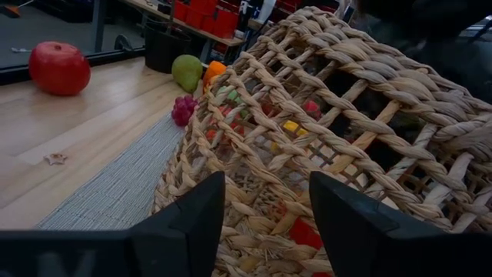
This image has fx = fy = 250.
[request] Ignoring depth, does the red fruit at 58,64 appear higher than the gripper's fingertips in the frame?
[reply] yes
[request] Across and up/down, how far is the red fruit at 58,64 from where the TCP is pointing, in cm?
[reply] 29.8 cm to the left / 3.4 cm up
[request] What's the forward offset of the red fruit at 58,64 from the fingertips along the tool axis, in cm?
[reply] ~29.1 cm
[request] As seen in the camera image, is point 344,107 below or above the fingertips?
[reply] above
